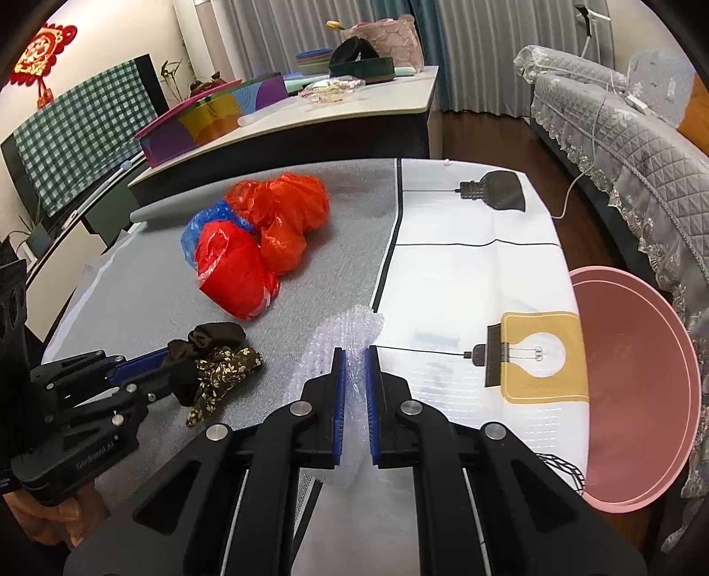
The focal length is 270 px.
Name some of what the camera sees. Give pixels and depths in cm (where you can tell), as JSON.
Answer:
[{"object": "counter", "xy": [355, 107], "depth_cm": 25.7}, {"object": "pink basin", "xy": [633, 390]}, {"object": "white printed cloth", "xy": [479, 275], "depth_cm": 18.2}]

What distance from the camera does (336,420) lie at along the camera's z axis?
7.4cm

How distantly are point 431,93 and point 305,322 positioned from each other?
0.335 meters

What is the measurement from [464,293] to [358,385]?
0.100 metres

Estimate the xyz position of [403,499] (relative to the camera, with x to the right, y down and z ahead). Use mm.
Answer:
(24, 104, 105)

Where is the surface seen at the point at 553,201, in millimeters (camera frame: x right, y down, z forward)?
(696, -313, 728)

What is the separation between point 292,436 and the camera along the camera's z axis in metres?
0.065

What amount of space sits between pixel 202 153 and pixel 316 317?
1.019 feet

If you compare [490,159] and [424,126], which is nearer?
[424,126]

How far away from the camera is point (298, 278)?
0.751 ft

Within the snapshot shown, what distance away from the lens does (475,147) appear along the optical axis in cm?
109.5

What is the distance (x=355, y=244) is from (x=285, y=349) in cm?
11.2

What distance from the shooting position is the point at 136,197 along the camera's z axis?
1.391ft

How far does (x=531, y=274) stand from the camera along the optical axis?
0.165 metres

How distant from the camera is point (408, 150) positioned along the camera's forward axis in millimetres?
248

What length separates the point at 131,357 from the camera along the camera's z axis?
207mm

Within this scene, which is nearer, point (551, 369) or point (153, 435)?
point (551, 369)

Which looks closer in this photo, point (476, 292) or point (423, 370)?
point (423, 370)
